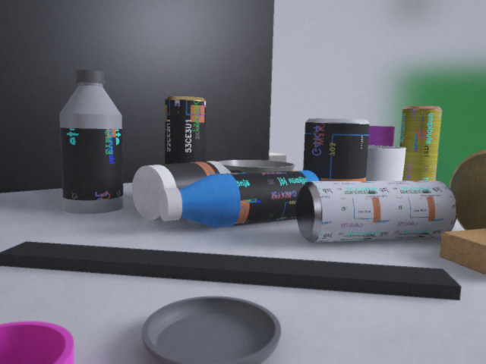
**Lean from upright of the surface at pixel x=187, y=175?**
Roughly 39 deg.

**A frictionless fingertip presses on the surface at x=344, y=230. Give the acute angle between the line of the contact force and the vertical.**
Roughly 64 deg.

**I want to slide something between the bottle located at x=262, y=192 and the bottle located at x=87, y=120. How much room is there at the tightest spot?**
Roughly 97 mm.

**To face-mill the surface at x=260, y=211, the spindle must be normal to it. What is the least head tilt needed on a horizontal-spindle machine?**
Roughly 21 deg.

